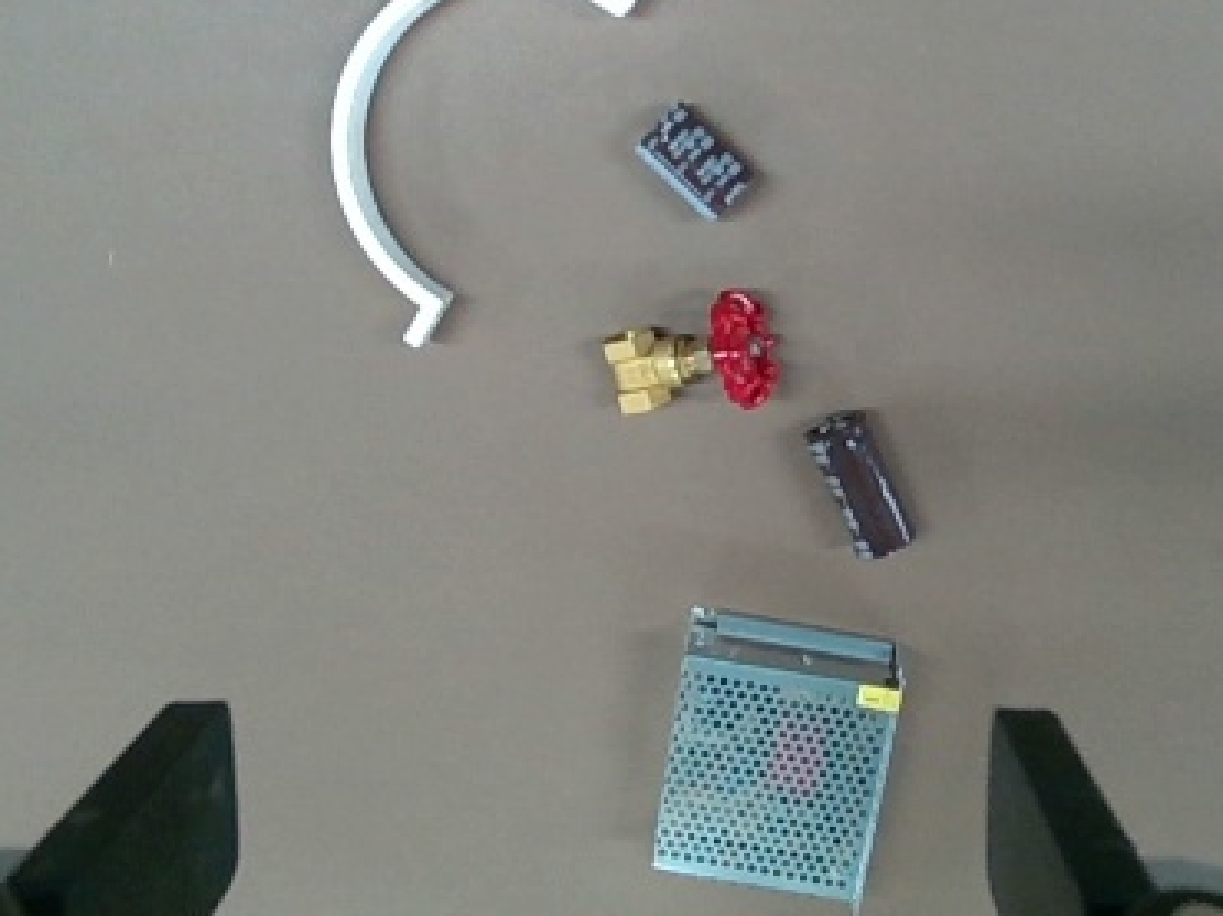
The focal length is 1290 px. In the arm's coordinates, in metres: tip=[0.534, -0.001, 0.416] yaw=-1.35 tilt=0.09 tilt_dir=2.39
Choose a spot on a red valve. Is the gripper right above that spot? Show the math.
Red valve: pixel (742, 348)
Where the gripper would land: (734, 314)
Offset right in the image ≈ 0.003 m
Offset up in the image ≈ -0.014 m
Image right, in the arm's axes = (cos(yaw), sin(yaw)) = (cos(-1.35), sin(-1.35)) = (0.219, -0.976)
Image up, in the arm's axes = (-sin(yaw), cos(yaw)) = (0.976, 0.219)
Move = offset right · image right + offset up · image up = 0.003 · (0.219, -0.976) + (-0.014) · (0.976, 0.219) = (-0.013, -0.006) m
Goal = tip + move = (0.534, -0.001) + (-0.013, -0.006) = (0.521, -0.007) m
Length of the move = √((-0.013)² + (-0.006)²) = 0.014 m
Lined up (within 0.02 m)? 0.014 < 0.02, so yes
